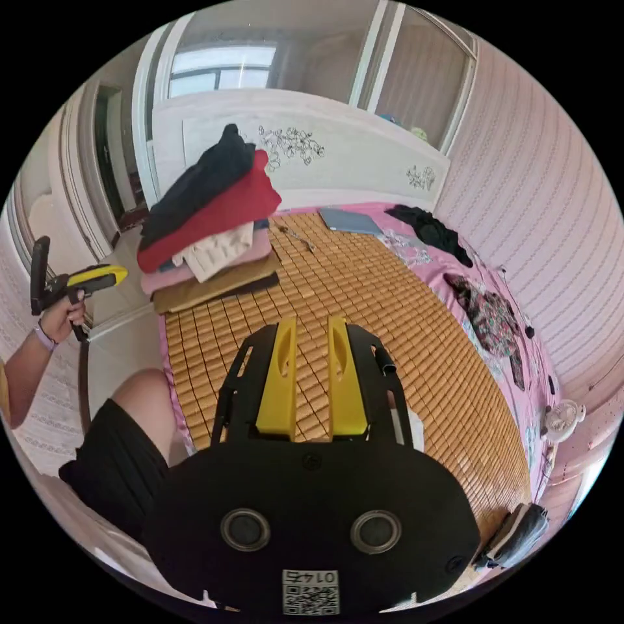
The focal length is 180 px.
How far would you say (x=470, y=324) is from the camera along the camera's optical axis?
0.522 metres

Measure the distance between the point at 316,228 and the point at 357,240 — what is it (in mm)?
163

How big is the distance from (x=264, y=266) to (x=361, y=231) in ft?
1.608

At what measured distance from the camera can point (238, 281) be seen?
371 mm

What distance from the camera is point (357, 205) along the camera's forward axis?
32.13 inches

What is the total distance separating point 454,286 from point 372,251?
36.5 cm

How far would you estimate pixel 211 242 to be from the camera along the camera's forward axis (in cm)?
28.7

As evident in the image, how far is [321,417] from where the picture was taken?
0.960 feet

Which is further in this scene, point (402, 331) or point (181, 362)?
point (402, 331)

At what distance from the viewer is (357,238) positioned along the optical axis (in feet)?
2.133

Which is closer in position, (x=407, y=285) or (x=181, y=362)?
(x=181, y=362)

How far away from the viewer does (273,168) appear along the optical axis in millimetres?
517

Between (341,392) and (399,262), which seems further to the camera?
(399,262)

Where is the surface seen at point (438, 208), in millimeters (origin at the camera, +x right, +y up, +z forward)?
(1016, 890, 1107)

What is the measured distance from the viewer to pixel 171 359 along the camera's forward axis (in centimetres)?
30.0

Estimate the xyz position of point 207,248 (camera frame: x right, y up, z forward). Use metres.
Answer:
(-0.198, 0.131, 0.292)

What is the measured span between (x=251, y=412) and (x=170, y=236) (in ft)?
1.172

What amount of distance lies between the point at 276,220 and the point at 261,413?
70.1 centimetres

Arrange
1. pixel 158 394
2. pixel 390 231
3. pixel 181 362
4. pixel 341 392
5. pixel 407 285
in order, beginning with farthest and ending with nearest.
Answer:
pixel 390 231
pixel 407 285
pixel 181 362
pixel 158 394
pixel 341 392

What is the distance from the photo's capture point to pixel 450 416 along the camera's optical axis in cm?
32.7

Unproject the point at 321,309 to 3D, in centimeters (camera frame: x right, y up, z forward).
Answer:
(2.0, 2.4, 42.9)

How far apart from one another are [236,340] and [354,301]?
0.979ft

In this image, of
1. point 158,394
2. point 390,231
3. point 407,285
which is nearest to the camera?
point 158,394
